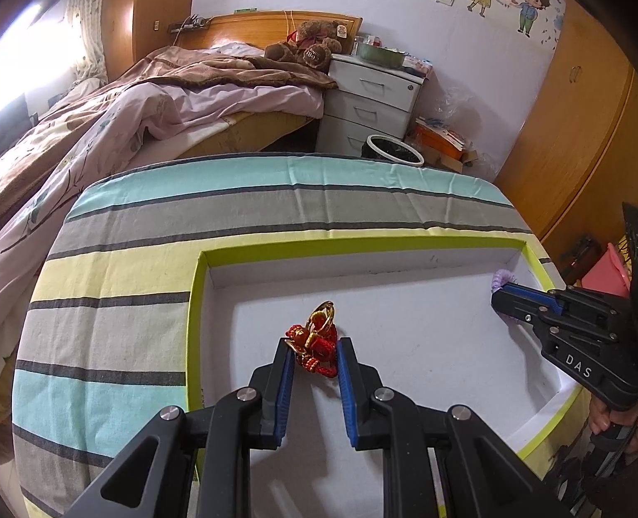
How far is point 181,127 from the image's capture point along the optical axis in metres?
0.522

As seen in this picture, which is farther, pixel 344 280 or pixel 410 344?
pixel 344 280

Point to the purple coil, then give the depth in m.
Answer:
[500, 280], 0.183 m

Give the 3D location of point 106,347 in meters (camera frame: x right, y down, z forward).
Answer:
(-0.128, 0.050, 0.107)

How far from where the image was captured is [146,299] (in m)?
0.134

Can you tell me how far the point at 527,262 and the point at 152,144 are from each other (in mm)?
717

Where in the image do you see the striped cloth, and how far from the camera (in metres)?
[113, 321], 0.118 metres

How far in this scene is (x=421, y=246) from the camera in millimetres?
166

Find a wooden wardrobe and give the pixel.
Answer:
(569, 134)

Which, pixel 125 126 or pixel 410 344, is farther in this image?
pixel 125 126

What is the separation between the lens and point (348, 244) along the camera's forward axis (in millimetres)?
150

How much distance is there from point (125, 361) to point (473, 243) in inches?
10.02

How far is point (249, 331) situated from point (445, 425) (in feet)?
0.355

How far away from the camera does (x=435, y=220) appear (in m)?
0.230

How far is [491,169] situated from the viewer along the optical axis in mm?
1231

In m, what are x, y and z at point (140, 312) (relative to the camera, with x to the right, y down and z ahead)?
(-0.111, 0.031, 0.128)

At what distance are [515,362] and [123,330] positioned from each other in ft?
0.901

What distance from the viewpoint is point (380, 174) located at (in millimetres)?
263

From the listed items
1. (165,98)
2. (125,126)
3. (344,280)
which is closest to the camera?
(344,280)

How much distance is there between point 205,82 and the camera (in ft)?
1.925
